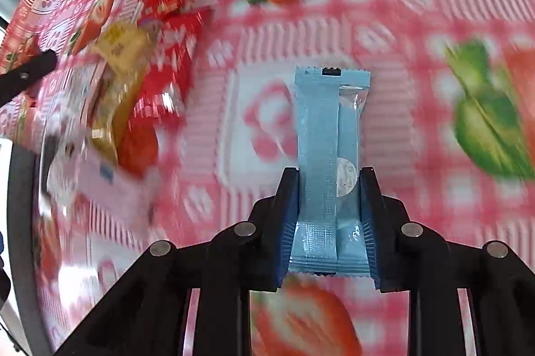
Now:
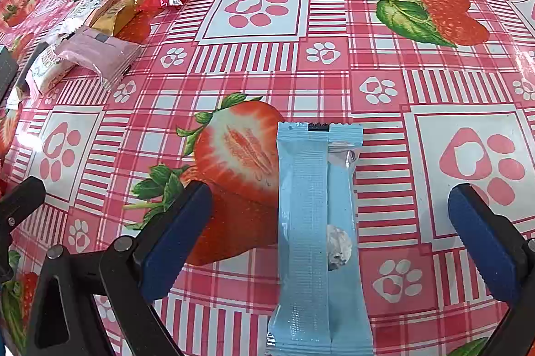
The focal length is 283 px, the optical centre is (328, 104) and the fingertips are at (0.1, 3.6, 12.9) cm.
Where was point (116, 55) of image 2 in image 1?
[132, 207]
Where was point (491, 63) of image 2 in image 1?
out of view
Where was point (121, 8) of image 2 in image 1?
[113, 109]
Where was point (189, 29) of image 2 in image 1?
[205, 151]
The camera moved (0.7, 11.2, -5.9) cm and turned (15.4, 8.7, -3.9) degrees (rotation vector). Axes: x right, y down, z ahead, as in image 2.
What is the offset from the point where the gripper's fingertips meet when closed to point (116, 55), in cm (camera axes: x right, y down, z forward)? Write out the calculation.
Match in image 1: (132, 207)
Lens distortion: too large to triangulate
Estimated depth ≈ 14.6 cm
Right of the camera ≈ -14.0 cm
Down from the camera ≈ -3.2 cm
From the fingertips = (right, down, depth) - fingertips = (-14.0, -3.2, 14.6) - (0.1, 3.6, 12.9) = (-14.1, -6.8, 1.7) cm
Between the fingers? no
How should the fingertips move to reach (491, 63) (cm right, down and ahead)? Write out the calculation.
Match in image 1: out of view, so can't triangulate
Estimated depth ≈ 15.9 cm
Right of the camera ≈ 10.5 cm
Down from the camera ≈ -2.6 cm
From the fingertips = (right, down, depth) - fingertips = (10.5, -2.6, 15.9) - (0.1, 3.6, 12.9) = (10.4, -6.2, 3.0) cm
Between the fingers? no
